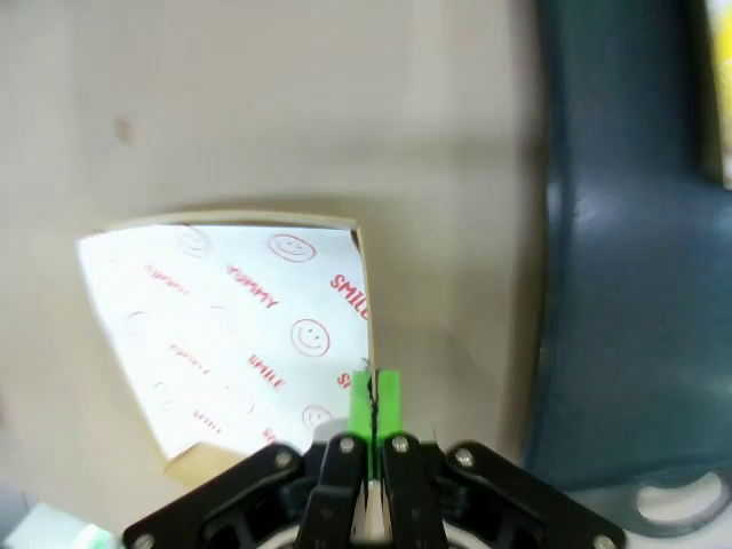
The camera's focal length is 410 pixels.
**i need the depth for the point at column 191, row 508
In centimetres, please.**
7 cm.

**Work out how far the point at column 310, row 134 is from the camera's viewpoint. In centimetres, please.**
Looks like 19 cm.

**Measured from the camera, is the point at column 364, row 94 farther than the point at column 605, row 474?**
no

